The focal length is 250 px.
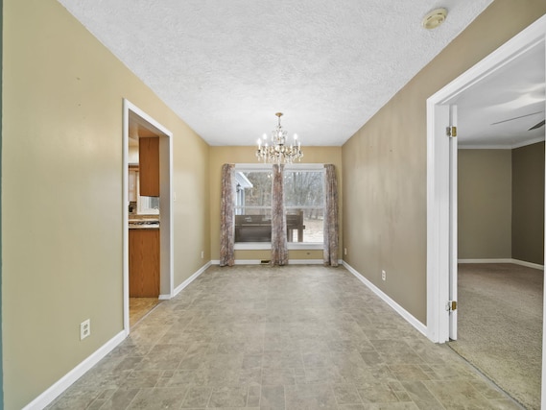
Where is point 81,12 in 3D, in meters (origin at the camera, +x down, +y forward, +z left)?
(-1.37, 1.81, 1.36)

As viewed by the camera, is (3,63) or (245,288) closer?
(3,63)

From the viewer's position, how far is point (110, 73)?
226 centimetres

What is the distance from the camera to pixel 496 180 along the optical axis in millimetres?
5438

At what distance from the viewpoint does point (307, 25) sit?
186 centimetres

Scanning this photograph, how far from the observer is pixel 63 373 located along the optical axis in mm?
1748

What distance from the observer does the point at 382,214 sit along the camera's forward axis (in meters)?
3.37

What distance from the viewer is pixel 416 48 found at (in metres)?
2.10

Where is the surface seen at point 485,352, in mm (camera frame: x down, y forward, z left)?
(1247, 2021, -1790)

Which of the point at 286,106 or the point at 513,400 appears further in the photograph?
the point at 286,106

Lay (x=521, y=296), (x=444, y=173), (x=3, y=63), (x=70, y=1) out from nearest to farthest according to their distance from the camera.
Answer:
1. (x=3, y=63)
2. (x=70, y=1)
3. (x=444, y=173)
4. (x=521, y=296)

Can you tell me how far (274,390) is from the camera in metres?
1.69

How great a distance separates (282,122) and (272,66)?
1615 millimetres

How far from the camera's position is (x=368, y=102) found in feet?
10.5

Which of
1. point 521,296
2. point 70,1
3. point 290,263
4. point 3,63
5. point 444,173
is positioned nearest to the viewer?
point 3,63

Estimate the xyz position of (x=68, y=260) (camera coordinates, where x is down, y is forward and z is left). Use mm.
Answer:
(396, 1805, 1448)

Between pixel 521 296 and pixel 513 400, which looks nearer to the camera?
pixel 513 400

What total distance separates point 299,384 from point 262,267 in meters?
3.63

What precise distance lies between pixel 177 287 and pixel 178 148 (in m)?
2.10

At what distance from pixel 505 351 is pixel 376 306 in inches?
48.9

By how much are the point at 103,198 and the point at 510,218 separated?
7.55 meters

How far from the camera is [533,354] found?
77.4 inches

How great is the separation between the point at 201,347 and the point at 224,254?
10.6 ft
